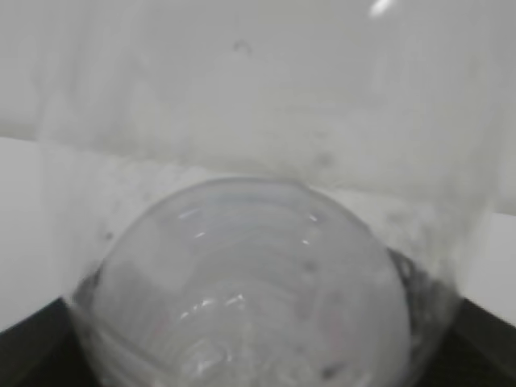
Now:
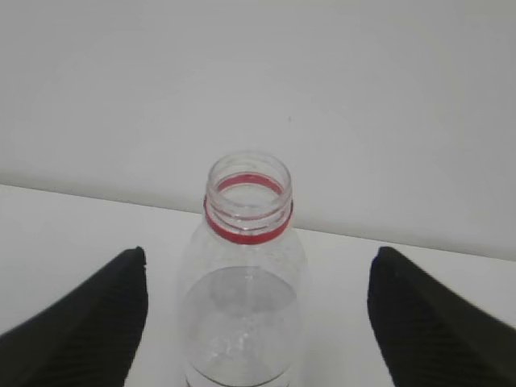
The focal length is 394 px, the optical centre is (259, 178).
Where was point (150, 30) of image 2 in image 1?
out of view
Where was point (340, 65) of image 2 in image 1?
out of view
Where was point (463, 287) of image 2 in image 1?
out of view
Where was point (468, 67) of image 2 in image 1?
out of view
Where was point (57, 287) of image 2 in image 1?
out of view
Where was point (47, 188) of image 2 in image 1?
out of view
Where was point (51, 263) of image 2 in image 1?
out of view
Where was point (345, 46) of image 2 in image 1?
out of view
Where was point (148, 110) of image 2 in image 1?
out of view
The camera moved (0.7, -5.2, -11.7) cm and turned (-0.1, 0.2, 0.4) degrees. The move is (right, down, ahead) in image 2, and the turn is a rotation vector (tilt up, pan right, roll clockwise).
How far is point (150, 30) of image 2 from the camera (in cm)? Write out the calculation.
Match in image 1: out of view, so can't triangulate
Depth ≈ 30.8 cm
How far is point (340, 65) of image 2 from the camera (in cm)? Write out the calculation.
Match in image 1: out of view, so can't triangulate
Depth ≈ 30.5 cm
